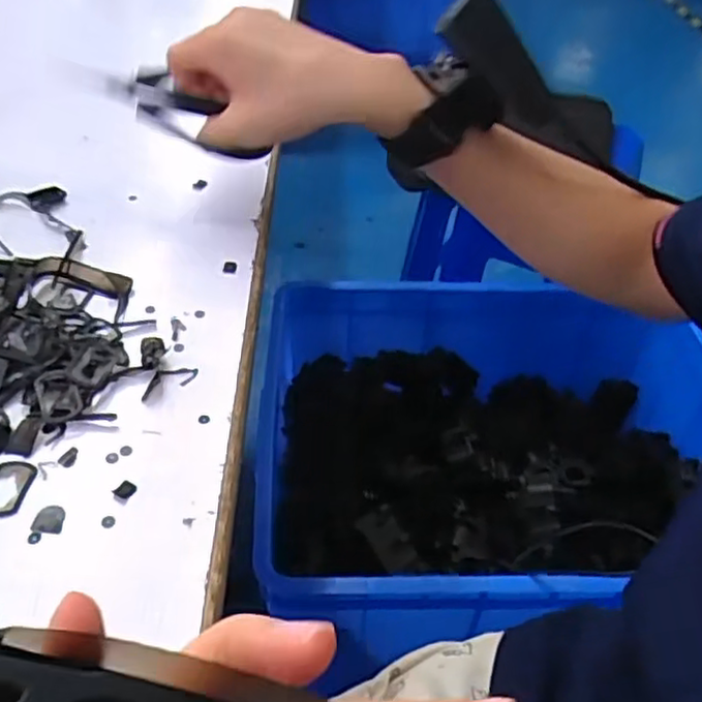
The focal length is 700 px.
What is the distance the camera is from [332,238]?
1.50m

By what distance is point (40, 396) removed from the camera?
0.966 feet

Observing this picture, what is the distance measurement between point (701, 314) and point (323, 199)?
110.3 cm

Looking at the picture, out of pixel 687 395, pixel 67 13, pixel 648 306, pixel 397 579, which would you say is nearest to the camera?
pixel 648 306

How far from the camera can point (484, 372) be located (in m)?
1.08

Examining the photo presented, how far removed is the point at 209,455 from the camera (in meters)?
0.28

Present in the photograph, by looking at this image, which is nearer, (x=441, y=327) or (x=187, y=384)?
(x=187, y=384)

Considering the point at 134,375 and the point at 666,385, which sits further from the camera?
the point at 666,385

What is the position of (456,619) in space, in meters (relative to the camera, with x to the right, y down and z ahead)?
(0.107, 0.273, 0.714)

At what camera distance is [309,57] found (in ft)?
1.19

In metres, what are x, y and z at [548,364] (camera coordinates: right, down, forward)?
(0.307, 0.021, 1.094)

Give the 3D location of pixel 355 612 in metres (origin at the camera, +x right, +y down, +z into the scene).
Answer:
(0.004, 0.264, 0.707)

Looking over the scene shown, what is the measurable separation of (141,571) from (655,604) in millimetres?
214

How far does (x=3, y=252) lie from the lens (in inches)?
14.52

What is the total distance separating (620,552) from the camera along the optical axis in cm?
88.3

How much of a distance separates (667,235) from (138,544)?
30.4cm

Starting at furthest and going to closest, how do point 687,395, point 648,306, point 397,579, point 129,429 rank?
point 687,395, point 397,579, point 648,306, point 129,429

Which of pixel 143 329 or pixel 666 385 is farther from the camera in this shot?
pixel 666 385

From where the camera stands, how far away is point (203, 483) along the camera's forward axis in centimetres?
26.9

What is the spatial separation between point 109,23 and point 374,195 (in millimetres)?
559

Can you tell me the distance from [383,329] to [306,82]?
2.166ft

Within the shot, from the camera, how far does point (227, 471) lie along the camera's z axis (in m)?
0.28

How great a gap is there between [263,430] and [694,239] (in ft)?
2.36
